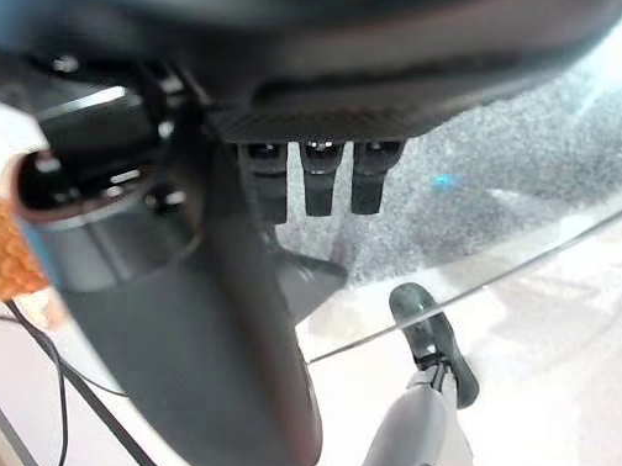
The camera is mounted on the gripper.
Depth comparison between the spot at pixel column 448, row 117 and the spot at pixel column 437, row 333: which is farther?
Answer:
The spot at pixel column 437, row 333 is the more distant one.
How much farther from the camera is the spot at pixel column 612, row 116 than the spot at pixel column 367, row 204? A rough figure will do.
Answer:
The spot at pixel column 612, row 116 is farther by 323 millimetres.
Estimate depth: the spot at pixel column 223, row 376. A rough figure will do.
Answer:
Roughly 60 millimetres.
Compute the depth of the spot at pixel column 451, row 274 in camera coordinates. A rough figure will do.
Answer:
The depth is 589 millimetres.
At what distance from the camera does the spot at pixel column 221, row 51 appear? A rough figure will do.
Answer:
Roughly 46 millimetres from the viewpoint.
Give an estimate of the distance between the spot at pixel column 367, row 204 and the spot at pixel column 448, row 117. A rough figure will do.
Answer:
The distance is about 94 millimetres.
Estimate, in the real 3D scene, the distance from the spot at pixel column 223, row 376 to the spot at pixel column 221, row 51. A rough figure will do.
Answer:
Straight line: 49 millimetres.
